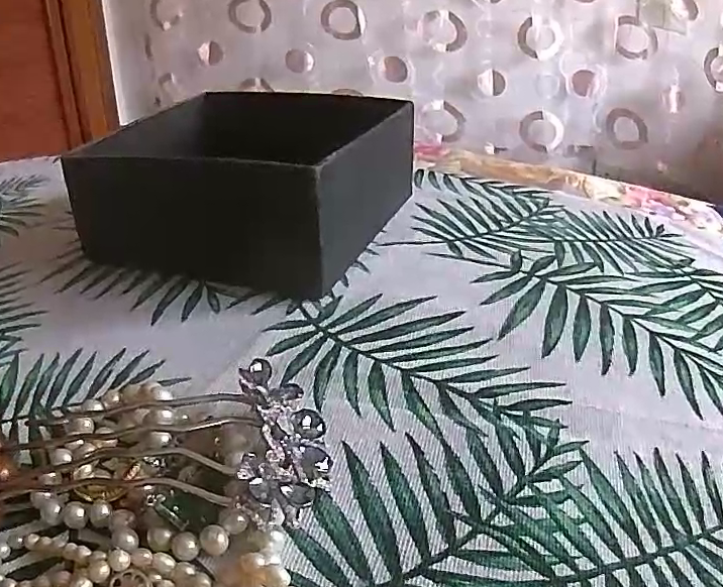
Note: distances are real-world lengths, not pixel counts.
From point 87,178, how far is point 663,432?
0.251 m

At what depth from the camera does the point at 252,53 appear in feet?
6.848

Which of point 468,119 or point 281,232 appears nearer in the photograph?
point 281,232

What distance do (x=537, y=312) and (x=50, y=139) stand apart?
1.301 meters

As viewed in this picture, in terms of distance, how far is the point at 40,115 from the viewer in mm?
1204

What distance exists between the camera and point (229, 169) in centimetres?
23.1

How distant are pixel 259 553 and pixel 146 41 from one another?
2.365 m

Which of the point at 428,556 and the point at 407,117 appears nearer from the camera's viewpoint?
the point at 428,556

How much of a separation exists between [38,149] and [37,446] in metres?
1.254

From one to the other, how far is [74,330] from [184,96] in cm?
218.6

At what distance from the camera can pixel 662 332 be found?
24.4 centimetres

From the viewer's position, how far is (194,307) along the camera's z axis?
24.6 centimetres

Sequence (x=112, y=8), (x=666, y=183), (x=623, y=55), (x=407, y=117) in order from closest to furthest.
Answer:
(x=407, y=117)
(x=623, y=55)
(x=666, y=183)
(x=112, y=8)

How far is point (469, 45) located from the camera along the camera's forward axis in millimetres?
1917

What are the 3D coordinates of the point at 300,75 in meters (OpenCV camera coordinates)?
(-0.182, -0.777, 2.095)

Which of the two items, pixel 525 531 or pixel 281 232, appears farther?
pixel 281 232

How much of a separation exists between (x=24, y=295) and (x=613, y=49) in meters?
1.985

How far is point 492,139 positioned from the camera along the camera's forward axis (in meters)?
2.042

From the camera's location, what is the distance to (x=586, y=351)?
22.7 cm

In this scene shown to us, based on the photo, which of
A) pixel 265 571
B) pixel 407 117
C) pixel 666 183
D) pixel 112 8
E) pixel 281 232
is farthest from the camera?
pixel 112 8

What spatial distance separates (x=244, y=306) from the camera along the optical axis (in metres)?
0.247

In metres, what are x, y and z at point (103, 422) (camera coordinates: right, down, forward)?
(-0.079, 0.038, 0.176)

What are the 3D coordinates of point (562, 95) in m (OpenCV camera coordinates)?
(0.666, -0.677, 1.909)
